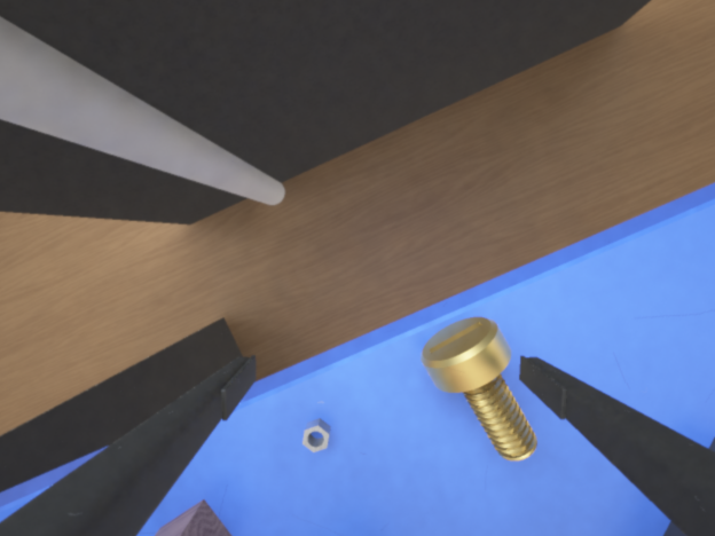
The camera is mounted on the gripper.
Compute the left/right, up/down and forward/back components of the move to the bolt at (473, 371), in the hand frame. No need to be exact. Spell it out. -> three centimetres right / zero centimetres down / zero centimetres forward
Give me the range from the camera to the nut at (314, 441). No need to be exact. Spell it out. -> sixteen centimetres
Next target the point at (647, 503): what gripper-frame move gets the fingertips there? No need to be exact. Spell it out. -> fourteen centimetres right / nine centimetres down / three centimetres forward
